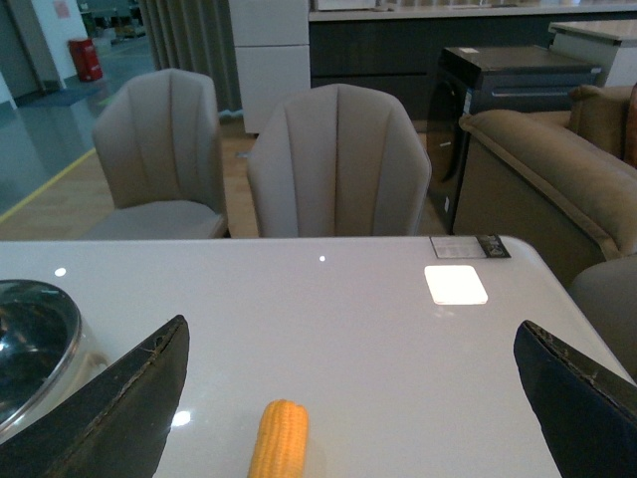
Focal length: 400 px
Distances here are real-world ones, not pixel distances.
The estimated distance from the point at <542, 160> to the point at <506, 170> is 22.3 cm.
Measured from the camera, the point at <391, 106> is 102.4 cm away.
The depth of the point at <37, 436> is 6.2 cm.
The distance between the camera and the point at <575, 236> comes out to 108.0 cm.
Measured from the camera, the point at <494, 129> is 154.2 cm away.
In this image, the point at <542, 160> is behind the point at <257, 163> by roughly 22.3 cm.
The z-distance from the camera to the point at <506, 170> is 145.9 cm.
